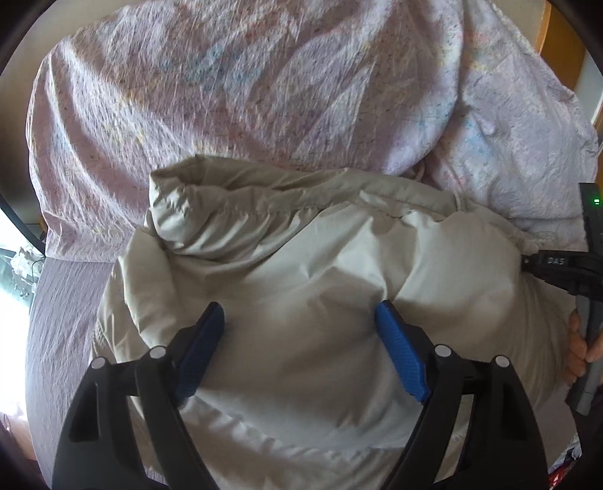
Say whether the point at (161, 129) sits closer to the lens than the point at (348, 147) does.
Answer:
Yes.
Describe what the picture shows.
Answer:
A gripper with blue-tipped fingers reaches over a rumpled, shiny beige fabric item, while a hand at the right holds another black device against it.
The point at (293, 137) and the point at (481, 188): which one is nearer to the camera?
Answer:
The point at (293, 137).
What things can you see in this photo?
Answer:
A shiny beige padded fabric item, a speckled pastel cloth, a lilac-grey surface, two black gripper arms with blue tips, and a hand holding a black device.
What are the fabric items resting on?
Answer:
A lilac-grey, cloth-covered surface
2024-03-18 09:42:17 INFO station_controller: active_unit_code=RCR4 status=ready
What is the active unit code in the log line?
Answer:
RCR4
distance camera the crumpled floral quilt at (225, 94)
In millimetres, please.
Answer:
142 millimetres.
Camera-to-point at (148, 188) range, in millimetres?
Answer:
189 millimetres.
